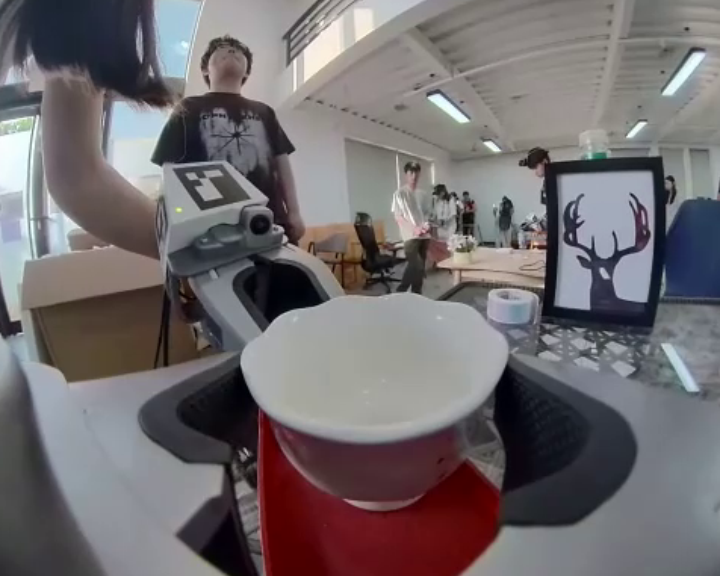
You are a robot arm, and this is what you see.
The depth of the spot at (440, 115) is 3.07 m.
Measured from the camera, the spot at (375, 77) is 2.15 m away.
Measured from the camera, the closer of the spot at (189, 210) and the spot at (456, 269) is the spot at (189, 210).
Between the spot at (583, 241) and the spot at (475, 96), the distance is 3.69 m.
Seen from the camera, the spot at (475, 96) lies at a depth of 2.32 m.
Seen from the camera, the spot at (583, 241) lies at a depth of 0.20 m.
